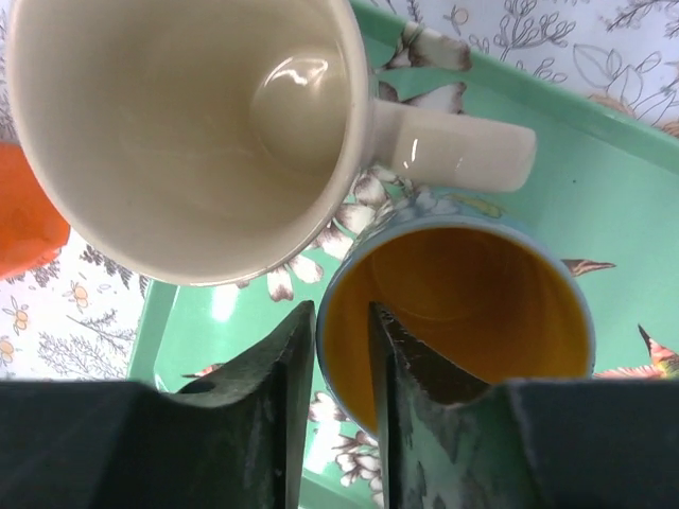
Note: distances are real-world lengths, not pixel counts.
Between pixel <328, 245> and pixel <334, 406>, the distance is 113 mm.
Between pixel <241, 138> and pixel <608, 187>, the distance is 188 mm.
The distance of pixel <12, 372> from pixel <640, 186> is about 457 mm.
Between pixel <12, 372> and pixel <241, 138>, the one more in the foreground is pixel <241, 138>.
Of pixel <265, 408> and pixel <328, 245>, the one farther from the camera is pixel <328, 245>.
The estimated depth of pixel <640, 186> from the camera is 209 mm.
